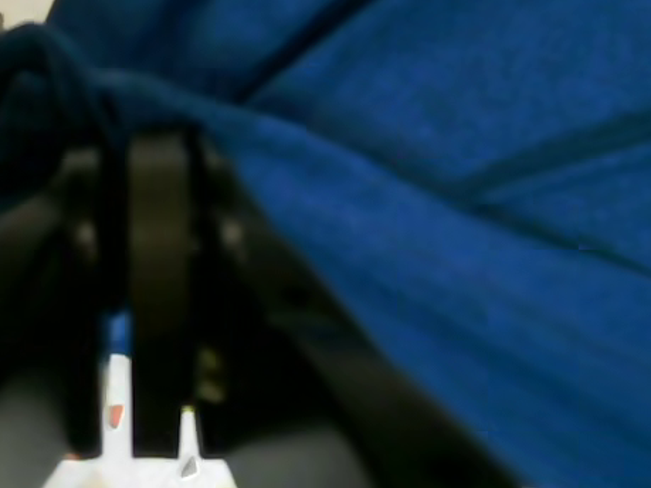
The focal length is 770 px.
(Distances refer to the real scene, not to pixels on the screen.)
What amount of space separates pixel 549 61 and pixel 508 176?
0.042 meters

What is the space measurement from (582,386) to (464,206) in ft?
0.214

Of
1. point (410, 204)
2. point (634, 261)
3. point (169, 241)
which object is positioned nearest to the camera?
point (169, 241)

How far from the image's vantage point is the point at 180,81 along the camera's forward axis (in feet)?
0.676

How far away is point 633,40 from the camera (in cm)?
28.7

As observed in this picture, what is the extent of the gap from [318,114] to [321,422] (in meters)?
0.164

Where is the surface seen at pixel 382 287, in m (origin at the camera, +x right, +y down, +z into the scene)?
(0.014, 0.012, 0.227)

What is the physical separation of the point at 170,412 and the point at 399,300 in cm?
13.6

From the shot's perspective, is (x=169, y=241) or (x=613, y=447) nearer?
(x=169, y=241)

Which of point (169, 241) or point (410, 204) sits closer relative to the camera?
point (169, 241)

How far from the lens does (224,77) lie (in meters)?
0.211

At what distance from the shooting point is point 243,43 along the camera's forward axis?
214 millimetres

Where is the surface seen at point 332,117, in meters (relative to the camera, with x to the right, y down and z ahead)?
(0.001, -0.037, 0.231)

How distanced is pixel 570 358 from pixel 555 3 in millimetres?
115

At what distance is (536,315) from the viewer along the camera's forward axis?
0.250 metres

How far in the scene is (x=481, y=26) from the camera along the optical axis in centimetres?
26.2

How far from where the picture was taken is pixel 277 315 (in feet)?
0.267

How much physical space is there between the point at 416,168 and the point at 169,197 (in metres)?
0.156

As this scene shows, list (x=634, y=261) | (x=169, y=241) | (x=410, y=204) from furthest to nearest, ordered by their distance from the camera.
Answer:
(x=634, y=261), (x=410, y=204), (x=169, y=241)

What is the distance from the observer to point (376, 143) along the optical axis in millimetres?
241

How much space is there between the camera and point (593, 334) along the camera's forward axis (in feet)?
0.859

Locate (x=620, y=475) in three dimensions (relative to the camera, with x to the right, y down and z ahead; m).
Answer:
(0.088, 0.072, 0.270)
